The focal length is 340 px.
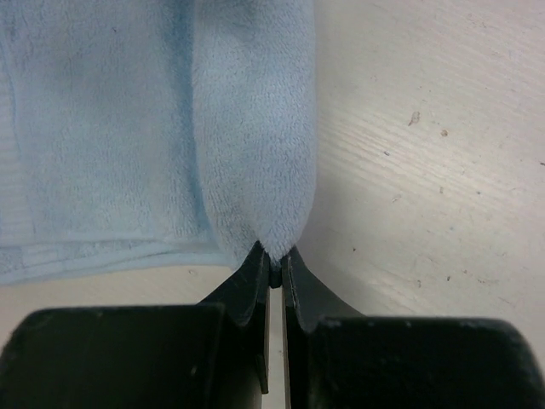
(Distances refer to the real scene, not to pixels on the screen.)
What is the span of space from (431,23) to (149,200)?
0.16 metres

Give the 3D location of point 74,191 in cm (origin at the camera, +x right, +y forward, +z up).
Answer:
(-10.9, 17.7, 1.0)

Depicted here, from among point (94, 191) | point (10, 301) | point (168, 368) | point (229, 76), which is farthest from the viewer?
point (10, 301)

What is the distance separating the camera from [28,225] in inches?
7.17

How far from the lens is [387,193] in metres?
0.16

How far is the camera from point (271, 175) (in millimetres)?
134

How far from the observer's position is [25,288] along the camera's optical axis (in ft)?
0.65

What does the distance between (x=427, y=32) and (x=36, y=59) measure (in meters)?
0.19

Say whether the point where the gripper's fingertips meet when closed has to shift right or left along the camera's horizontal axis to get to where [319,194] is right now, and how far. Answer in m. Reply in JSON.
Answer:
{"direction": "right", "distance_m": 0.021}

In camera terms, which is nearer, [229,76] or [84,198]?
[229,76]

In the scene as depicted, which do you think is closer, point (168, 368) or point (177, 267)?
point (168, 368)

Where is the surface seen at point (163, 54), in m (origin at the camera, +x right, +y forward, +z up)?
(-0.056, 0.161, 0.075)

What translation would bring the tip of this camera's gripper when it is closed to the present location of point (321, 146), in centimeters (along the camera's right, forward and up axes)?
(2.2, 1.5, 4.9)

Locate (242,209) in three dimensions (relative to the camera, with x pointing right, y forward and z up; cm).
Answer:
(-1.6, 14.2, 0.0)

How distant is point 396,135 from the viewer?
15.8 cm

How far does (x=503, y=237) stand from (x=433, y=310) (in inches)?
1.87

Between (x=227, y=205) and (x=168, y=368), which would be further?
(x=227, y=205)

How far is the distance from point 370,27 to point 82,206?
172 millimetres

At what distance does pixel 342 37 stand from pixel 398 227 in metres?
0.10

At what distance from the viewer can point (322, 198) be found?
0.17 meters

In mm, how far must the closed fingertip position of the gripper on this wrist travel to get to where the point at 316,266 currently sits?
30

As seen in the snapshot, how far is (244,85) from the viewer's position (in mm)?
141

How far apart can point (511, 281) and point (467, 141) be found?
0.07m

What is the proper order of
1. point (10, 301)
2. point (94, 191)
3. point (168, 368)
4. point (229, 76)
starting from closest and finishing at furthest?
1. point (168, 368)
2. point (229, 76)
3. point (94, 191)
4. point (10, 301)

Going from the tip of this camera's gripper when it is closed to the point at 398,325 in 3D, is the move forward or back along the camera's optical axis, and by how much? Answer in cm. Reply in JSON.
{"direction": "back", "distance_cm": 11.6}

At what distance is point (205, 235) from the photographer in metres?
0.16

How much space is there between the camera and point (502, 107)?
0.15 m
